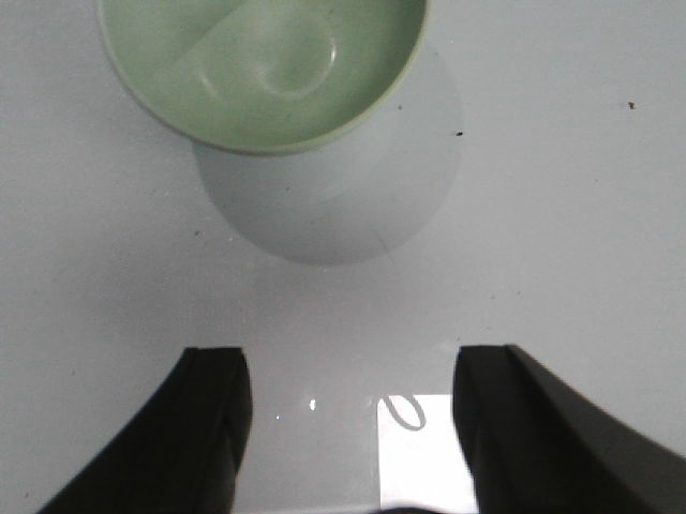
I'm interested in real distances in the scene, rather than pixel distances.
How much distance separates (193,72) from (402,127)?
0.11 metres

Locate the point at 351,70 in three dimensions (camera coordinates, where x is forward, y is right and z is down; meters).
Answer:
(0.273, 0.006, -0.090)

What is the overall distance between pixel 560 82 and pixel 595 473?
0.25 metres

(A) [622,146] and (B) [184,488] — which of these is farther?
(A) [622,146]

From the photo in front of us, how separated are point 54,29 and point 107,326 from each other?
0.512 feet

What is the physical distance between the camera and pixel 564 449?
80 mm

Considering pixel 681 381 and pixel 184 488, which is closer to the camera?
pixel 184 488

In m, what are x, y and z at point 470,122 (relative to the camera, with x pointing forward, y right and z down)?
(0.275, 0.068, -0.063)

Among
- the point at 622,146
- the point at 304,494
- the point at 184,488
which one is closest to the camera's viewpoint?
the point at 184,488

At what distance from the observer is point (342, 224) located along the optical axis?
267mm

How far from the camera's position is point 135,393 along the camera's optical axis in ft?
0.84

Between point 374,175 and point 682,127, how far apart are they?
162 mm

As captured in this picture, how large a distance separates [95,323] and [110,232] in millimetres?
45

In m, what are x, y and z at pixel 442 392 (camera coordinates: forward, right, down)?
(0.258, 0.050, 0.072)

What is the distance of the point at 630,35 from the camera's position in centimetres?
28.3

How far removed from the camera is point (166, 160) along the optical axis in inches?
10.58

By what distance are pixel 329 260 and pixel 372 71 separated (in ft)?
0.31

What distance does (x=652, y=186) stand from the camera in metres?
0.27

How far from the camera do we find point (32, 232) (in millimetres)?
263

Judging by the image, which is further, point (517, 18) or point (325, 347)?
point (517, 18)

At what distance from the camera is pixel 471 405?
0.10m

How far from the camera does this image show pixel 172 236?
0.26 meters

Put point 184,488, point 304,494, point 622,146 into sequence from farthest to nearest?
1. point 622,146
2. point 304,494
3. point 184,488
